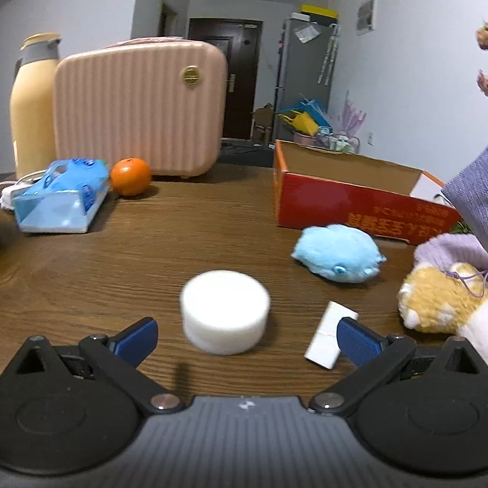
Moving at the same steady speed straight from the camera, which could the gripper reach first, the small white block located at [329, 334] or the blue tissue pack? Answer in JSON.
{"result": "the small white block"}
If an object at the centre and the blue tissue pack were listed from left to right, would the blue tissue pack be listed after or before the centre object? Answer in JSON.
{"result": "before"}
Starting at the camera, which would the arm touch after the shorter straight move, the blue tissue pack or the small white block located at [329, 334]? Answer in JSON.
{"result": "the small white block"}
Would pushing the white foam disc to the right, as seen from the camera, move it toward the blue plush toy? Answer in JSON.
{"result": "yes"}
